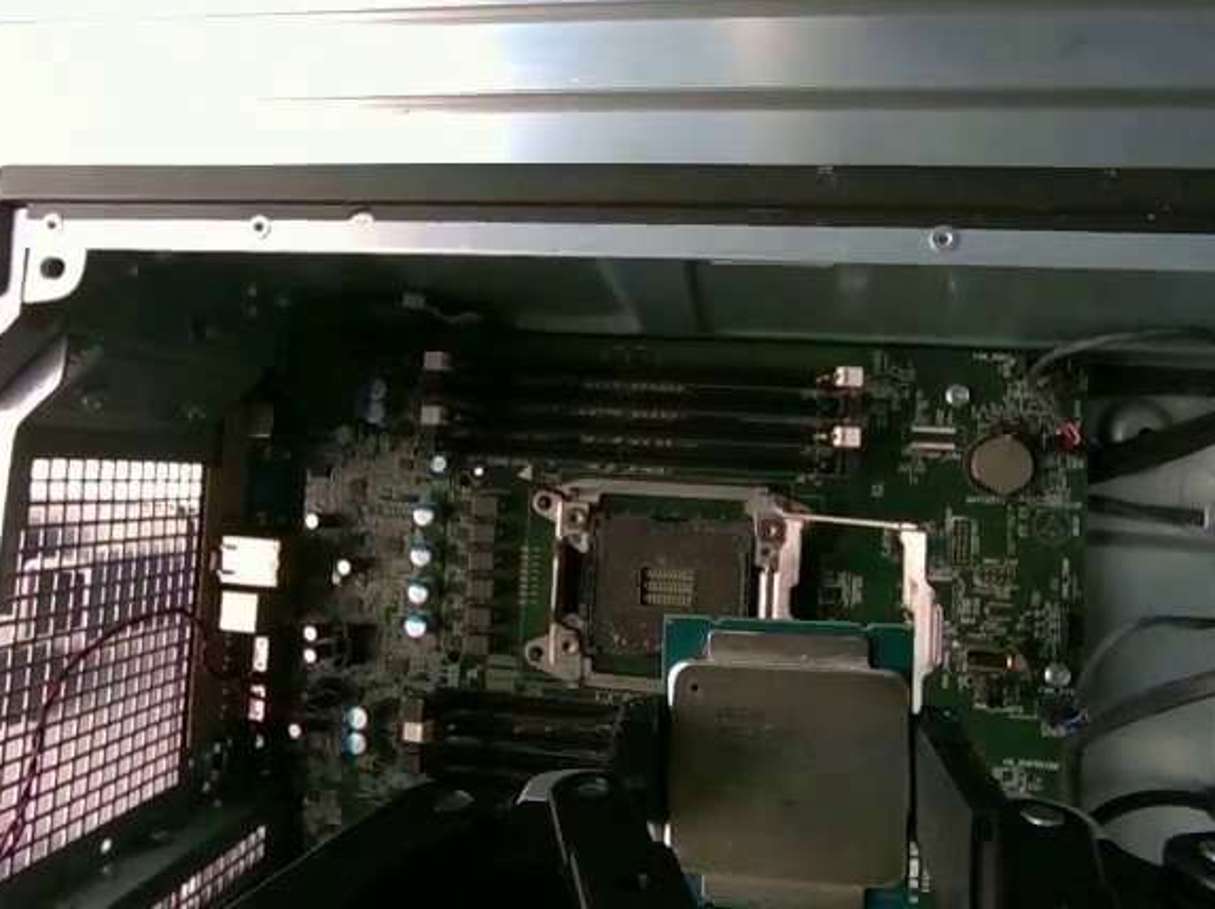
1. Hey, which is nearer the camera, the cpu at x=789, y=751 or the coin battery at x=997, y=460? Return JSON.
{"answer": "cpu"}
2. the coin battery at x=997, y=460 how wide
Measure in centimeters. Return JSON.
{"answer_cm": 2.0}
